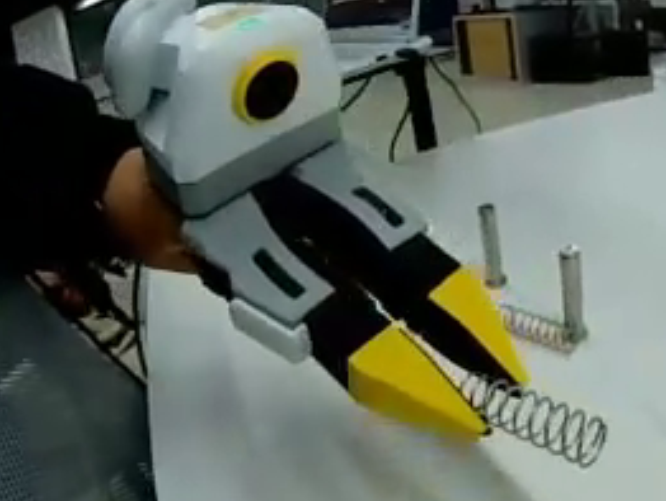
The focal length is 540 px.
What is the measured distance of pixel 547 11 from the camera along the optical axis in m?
4.478

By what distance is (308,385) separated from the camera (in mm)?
328

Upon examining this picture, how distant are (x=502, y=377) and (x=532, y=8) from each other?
5.201 m

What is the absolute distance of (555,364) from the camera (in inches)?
10.87

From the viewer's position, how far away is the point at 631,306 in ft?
0.981

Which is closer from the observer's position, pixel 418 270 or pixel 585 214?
pixel 418 270

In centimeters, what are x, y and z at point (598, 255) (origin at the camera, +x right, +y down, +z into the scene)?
(19.6, 0.1, 36.6)

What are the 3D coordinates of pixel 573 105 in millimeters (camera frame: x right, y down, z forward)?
(1763, -1158, 3738)

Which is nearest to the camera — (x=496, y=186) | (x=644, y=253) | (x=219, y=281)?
(x=219, y=281)

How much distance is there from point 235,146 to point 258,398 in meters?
0.191

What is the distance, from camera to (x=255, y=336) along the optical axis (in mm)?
194

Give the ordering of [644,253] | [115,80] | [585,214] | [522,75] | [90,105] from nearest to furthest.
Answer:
[115,80], [90,105], [644,253], [585,214], [522,75]

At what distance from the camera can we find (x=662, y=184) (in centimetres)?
45.0

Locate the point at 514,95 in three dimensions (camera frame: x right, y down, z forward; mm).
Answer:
(1504, -1383, 4382)

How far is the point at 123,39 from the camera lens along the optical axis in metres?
0.175

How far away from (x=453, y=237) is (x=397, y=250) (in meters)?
0.270

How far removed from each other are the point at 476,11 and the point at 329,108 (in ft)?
18.286

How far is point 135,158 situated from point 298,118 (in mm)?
98

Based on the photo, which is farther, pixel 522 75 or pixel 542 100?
pixel 522 75

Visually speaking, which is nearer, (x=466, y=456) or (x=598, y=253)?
(x=466, y=456)

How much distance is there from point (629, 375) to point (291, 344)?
18.6 cm

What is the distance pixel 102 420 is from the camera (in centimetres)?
32.0

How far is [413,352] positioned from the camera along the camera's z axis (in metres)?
0.171
